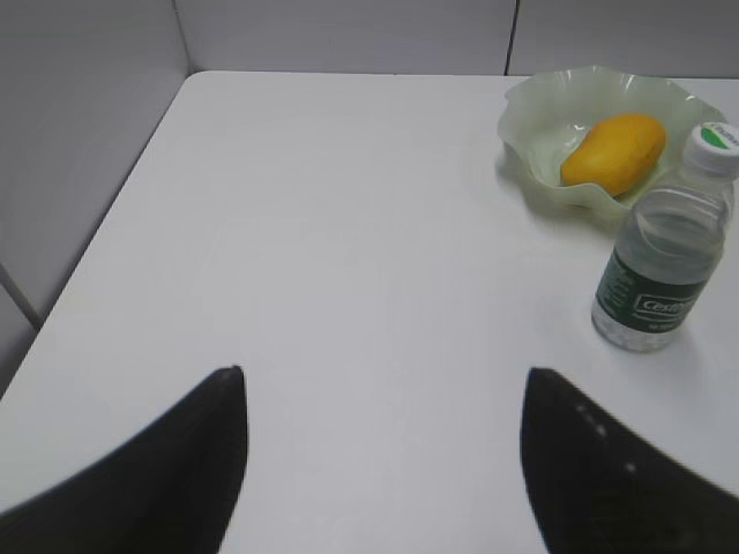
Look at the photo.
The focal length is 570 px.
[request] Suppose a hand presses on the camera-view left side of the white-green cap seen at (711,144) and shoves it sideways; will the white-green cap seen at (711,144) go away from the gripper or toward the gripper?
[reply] away from the gripper
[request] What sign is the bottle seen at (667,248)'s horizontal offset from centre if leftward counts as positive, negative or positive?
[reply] negative
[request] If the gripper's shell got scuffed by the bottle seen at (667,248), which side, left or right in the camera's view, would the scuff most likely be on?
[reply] right
